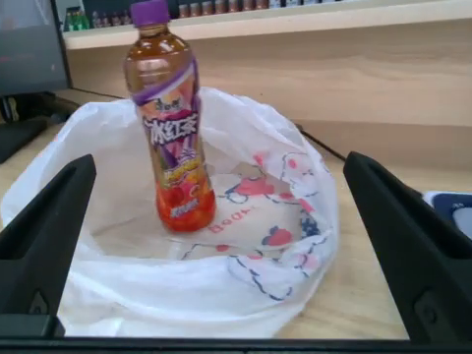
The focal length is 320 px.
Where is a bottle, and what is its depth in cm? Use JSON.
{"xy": [161, 65], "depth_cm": 25.6}
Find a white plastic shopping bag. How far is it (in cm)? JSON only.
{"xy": [220, 281], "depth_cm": 24.8}
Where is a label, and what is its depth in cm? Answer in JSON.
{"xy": [167, 102], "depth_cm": 26.6}
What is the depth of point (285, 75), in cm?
52.7
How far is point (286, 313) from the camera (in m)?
0.226
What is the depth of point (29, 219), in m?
0.088
